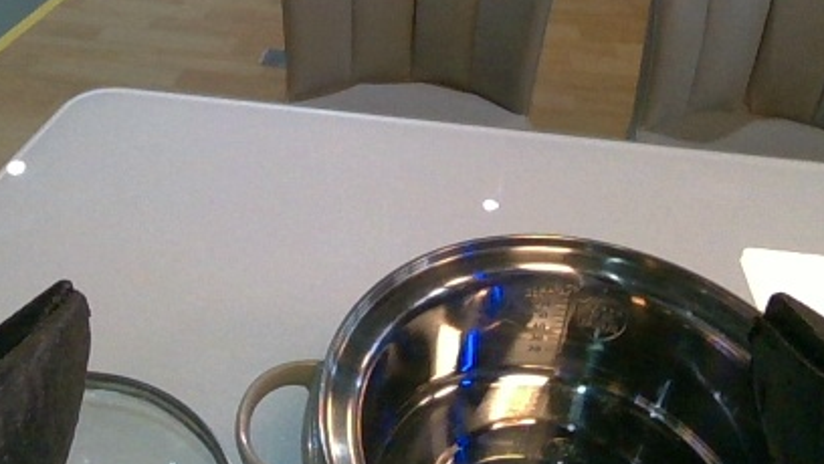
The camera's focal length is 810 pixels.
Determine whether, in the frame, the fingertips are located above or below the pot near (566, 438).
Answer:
Above.
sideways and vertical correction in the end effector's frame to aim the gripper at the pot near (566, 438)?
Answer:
Right: 11.3cm, then down: 28.6cm.
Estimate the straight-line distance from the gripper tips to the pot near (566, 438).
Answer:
About 37.7cm.
